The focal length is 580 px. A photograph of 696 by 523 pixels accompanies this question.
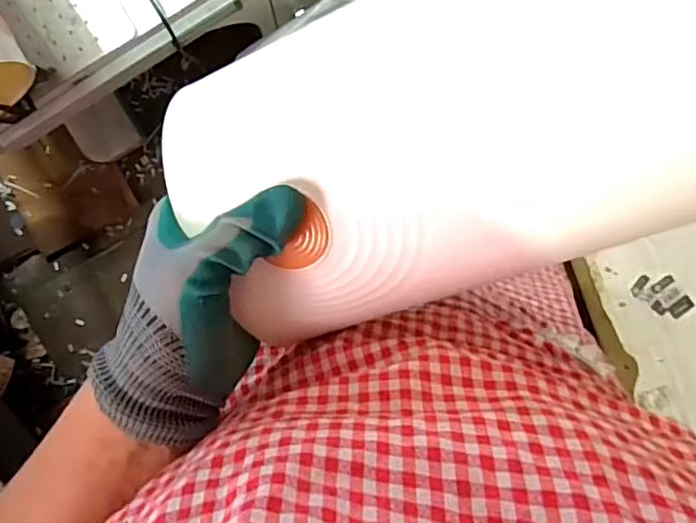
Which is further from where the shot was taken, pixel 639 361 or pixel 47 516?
pixel 639 361

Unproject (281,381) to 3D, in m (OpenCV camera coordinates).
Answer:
(-0.038, 0.063, 0.323)

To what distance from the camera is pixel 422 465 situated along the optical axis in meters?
0.232

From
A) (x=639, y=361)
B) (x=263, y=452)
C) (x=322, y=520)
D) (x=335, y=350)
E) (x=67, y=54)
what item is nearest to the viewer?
(x=322, y=520)

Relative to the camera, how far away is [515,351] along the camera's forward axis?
350 mm

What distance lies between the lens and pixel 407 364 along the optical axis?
0.945ft

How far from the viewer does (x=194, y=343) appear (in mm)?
251

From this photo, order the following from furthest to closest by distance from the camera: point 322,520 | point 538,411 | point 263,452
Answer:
point 538,411 > point 263,452 > point 322,520

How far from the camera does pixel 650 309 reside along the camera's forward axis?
2.852 ft

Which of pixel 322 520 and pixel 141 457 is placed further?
pixel 141 457

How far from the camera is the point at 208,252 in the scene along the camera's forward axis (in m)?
0.244

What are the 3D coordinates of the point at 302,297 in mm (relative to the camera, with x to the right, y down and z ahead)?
(-23, 17, 284)

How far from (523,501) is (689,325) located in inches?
30.02

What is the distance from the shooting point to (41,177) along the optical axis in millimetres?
1402

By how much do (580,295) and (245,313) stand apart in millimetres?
688

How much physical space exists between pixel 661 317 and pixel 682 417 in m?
0.142

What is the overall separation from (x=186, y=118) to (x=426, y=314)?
0.599 ft

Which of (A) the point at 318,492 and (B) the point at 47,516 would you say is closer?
(A) the point at 318,492

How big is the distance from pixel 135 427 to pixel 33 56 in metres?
0.602

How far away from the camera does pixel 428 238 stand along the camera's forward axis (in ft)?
0.845

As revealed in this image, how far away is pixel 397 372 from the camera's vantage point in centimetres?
28.5

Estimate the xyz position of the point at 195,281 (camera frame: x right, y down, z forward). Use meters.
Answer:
(-0.065, 0.008, 0.244)

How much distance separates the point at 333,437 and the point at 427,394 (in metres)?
0.056
